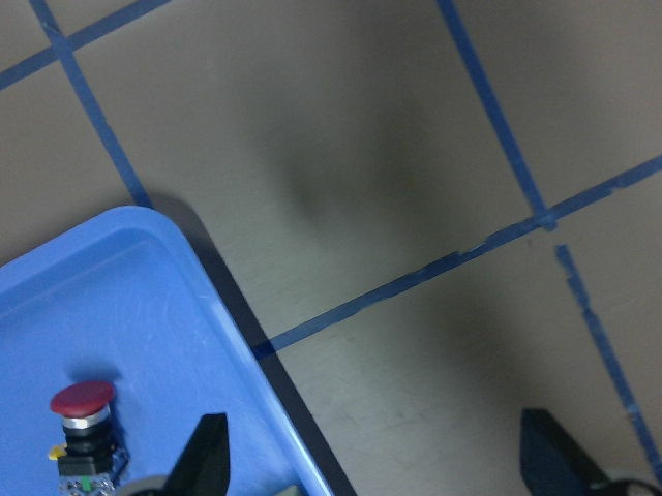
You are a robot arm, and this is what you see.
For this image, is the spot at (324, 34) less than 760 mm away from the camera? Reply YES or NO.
YES
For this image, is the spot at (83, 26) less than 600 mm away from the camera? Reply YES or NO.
YES
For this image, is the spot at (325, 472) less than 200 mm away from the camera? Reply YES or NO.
NO
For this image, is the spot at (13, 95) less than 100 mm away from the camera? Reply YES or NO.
NO
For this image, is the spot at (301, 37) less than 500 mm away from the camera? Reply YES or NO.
YES
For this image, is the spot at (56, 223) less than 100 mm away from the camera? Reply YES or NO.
NO
